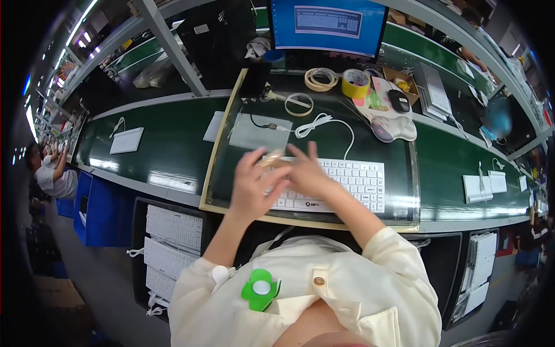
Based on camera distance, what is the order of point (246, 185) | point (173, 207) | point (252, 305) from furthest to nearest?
point (173, 207) > point (246, 185) > point (252, 305)

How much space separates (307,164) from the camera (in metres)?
0.362

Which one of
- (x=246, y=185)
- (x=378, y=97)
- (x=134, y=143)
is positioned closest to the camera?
(x=246, y=185)

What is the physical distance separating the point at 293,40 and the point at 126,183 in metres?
0.919

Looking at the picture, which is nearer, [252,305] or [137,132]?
[252,305]

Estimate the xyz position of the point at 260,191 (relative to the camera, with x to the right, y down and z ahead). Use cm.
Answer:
(-4.5, 2.6, 29.7)

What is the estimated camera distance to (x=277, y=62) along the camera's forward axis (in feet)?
1.795

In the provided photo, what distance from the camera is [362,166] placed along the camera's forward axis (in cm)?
40.7

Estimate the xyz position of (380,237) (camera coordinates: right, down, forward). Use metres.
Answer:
(0.182, 0.120, 0.300)

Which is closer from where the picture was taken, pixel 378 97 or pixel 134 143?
pixel 378 97

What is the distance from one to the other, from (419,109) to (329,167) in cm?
57.3

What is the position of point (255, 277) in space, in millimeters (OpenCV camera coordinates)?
(-45, 147, 227)

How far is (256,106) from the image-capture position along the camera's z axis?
2.015 feet

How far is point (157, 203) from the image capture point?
0.567m

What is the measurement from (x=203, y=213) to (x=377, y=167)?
1.773ft

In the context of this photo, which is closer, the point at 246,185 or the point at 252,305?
the point at 252,305

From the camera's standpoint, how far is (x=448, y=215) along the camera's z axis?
461 mm

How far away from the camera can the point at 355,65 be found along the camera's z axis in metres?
0.671

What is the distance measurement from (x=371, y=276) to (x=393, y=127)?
40.2 cm

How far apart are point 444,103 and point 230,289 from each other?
0.934 meters

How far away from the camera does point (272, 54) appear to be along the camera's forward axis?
0.540 m

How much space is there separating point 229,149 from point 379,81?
55.5 cm

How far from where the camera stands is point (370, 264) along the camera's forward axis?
0.229 meters
